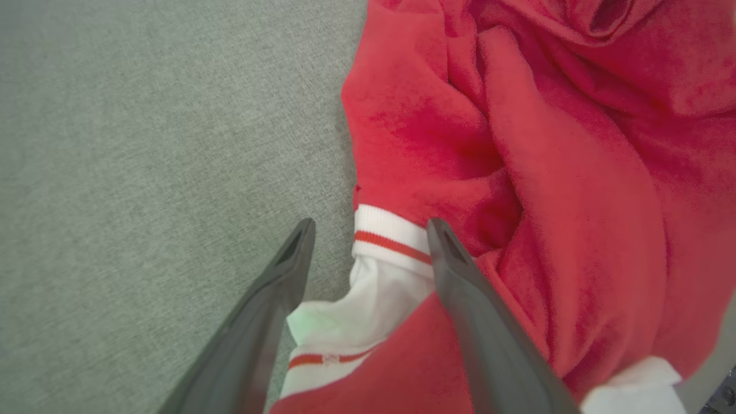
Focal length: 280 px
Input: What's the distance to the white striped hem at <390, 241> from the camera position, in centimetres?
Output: Approximately 11.0cm
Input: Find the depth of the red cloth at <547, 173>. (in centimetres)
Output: Approximately 10.5cm
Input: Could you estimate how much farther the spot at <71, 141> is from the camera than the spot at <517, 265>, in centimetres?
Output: Approximately 2.1cm
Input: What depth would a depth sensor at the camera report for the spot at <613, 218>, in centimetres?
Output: Approximately 10.4cm
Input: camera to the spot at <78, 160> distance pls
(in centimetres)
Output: Approximately 11.9cm
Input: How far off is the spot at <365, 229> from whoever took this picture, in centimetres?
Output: Approximately 11.1cm
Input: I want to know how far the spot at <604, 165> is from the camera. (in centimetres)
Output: Approximately 11.7cm
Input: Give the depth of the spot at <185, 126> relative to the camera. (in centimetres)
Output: Approximately 12.9cm
